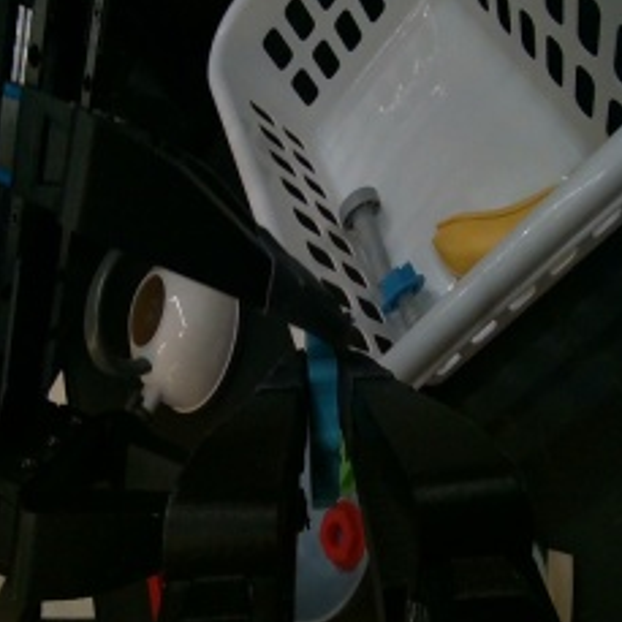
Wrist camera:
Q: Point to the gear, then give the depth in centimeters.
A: (400, 286), 28.9 centimeters
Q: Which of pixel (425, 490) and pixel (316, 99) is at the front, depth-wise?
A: pixel (425, 490)
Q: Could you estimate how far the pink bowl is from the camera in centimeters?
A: This photo doesn't show any pink bowl.
